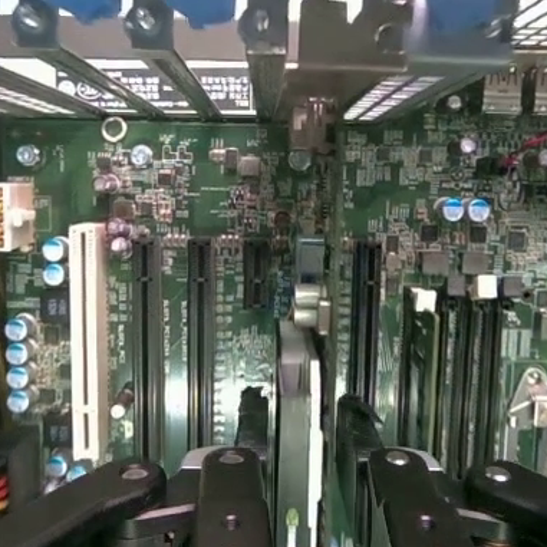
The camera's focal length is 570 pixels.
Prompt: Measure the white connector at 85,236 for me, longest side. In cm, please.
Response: 8.6 cm, roughly.

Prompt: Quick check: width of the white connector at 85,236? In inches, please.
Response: My estimate is 0.5 in.

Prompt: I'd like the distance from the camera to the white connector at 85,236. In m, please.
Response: About 0.200 m.

